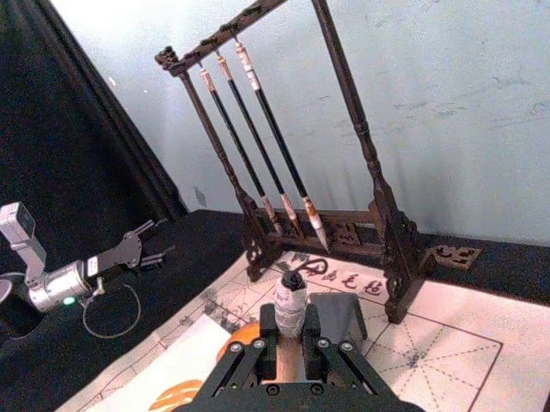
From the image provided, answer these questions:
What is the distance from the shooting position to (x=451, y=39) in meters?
0.320

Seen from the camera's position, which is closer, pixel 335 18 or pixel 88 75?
pixel 335 18

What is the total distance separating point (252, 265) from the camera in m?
0.547

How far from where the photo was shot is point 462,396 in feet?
0.869

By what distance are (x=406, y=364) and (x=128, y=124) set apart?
3.333 ft

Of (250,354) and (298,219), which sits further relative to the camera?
(298,219)

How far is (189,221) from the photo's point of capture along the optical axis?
3.344 ft

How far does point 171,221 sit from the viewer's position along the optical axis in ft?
3.672

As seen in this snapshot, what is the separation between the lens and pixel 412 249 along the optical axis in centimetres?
37.6

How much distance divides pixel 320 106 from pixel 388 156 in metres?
0.121

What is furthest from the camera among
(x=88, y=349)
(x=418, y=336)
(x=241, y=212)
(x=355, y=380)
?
(x=241, y=212)

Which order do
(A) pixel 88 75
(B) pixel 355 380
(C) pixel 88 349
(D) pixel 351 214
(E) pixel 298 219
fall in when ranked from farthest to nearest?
1. (A) pixel 88 75
2. (C) pixel 88 349
3. (E) pixel 298 219
4. (D) pixel 351 214
5. (B) pixel 355 380

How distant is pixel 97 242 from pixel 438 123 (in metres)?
0.977

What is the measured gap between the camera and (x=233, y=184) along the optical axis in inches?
20.56

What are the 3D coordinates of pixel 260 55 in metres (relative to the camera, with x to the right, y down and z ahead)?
(-0.018, -0.229, 0.510)

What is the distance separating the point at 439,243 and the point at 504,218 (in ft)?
0.264

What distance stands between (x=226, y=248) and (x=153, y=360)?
280 millimetres

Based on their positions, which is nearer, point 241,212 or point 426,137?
point 426,137

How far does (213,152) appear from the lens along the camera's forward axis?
2.637 feet

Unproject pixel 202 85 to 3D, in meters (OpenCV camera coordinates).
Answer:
(-0.139, -0.238, 0.664)

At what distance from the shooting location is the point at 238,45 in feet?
1.138

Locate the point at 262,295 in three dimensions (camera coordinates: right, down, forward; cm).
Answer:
(-1.6, 13.5, 51.1)

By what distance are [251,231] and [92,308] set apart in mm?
467
